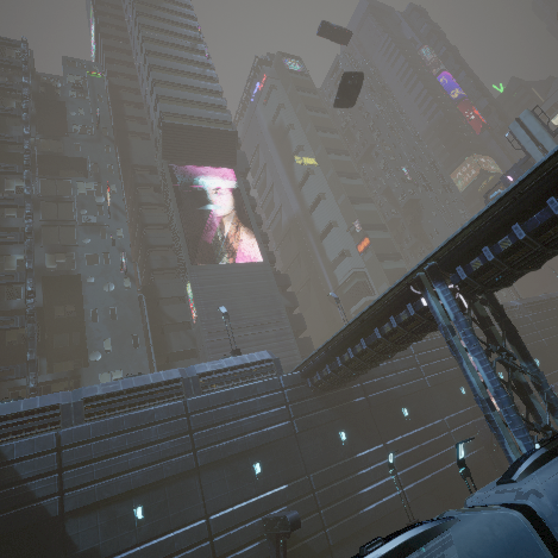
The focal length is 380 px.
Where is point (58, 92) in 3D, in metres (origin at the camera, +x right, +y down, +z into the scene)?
(-26.28, -22.63, 47.64)

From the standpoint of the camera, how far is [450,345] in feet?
49.3

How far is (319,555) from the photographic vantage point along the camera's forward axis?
20983 mm

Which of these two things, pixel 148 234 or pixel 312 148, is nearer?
pixel 148 234

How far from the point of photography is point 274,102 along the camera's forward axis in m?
78.8

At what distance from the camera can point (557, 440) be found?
29.5ft

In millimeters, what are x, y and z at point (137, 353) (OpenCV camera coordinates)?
(-12371, 6572, 35336)

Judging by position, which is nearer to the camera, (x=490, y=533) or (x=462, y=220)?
(x=490, y=533)

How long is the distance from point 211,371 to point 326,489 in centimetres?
973

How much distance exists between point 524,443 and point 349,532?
13452 millimetres

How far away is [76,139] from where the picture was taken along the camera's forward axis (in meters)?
44.9

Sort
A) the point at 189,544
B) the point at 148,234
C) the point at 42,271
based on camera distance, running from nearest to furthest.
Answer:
the point at 189,544 < the point at 42,271 < the point at 148,234

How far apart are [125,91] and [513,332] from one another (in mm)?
58013

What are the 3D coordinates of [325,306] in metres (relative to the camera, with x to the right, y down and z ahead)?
(8.60, 4.81, 68.17)

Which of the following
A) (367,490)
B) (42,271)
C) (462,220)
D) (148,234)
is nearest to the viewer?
(367,490)

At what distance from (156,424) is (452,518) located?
1775 centimetres

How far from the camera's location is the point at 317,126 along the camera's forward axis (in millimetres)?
72729

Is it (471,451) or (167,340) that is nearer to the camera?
(471,451)

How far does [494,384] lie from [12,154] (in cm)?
4789

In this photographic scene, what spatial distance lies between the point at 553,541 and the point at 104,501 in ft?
62.1

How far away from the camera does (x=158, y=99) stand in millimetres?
46877

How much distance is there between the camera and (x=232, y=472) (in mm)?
21560

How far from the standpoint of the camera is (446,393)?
29.7 meters
